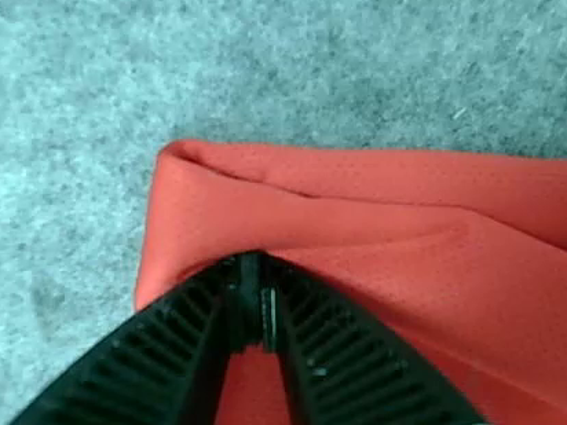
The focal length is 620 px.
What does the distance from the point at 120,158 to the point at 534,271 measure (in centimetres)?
8.1

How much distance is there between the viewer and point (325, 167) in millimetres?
116

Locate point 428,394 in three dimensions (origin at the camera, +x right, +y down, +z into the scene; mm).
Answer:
(20, 25, 90)

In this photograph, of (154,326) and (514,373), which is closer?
(154,326)

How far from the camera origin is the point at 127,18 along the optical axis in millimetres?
107

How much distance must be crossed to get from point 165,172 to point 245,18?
31 millimetres

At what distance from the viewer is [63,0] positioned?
0.105 metres

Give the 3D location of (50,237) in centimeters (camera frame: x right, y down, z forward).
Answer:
(-4.5, 0.5, 12.1)

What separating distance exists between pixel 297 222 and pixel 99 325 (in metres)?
0.046

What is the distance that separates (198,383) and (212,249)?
0.028 meters

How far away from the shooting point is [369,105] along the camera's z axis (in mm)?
117

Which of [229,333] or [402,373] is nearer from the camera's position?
[402,373]

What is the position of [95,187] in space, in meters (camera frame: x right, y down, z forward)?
(-0.035, -0.005, 0.118)

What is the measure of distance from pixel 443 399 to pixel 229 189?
0.166ft

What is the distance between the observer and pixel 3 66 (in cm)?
10.8

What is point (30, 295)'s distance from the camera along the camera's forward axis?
12.5 centimetres

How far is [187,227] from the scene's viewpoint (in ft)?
0.383

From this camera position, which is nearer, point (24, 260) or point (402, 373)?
point (402, 373)

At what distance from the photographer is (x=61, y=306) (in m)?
0.126

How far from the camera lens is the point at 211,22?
109mm

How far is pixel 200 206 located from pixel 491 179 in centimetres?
5.5
